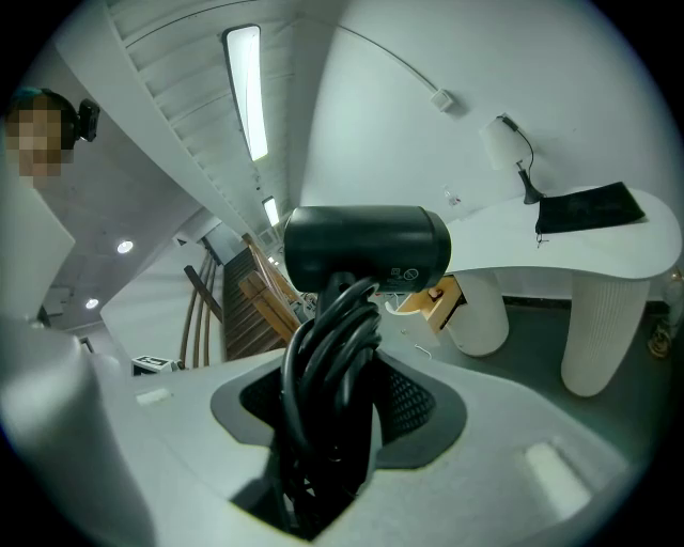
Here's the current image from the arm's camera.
The hair dryer located at 363,247 — depth (cm)? Answer in a sentence.

The camera is 10.9 cm from the hair dryer located at 363,247.

Point 268,169 — depth (cm)? Answer in a sentence.

The camera is 208.5 cm from point 268,169.

Point 428,233 — depth (cm)? Answer in a sentence.

The camera is 10.7 cm from point 428,233.

Point 473,183 — depth (cm)? Answer in a sentence.

The camera is 64.7 cm from point 473,183.

